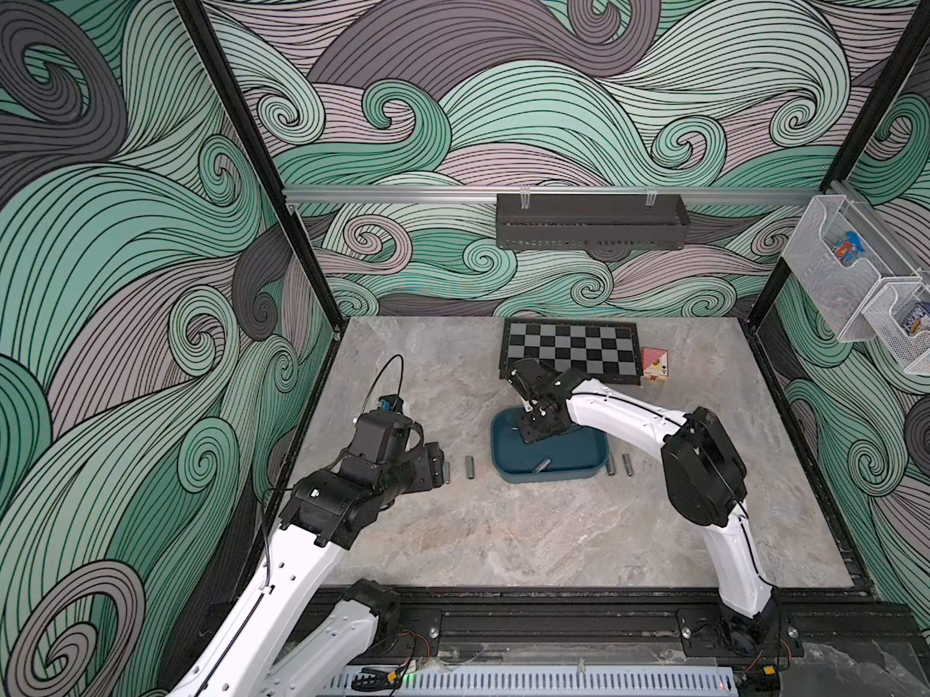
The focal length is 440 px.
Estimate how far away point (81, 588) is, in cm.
55.5
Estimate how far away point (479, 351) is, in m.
1.174
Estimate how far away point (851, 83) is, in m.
0.817
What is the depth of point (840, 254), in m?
0.857
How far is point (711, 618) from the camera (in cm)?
75.7
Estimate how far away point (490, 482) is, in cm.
93.2
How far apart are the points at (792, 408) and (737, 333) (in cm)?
24.1
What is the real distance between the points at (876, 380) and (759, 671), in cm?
57.2
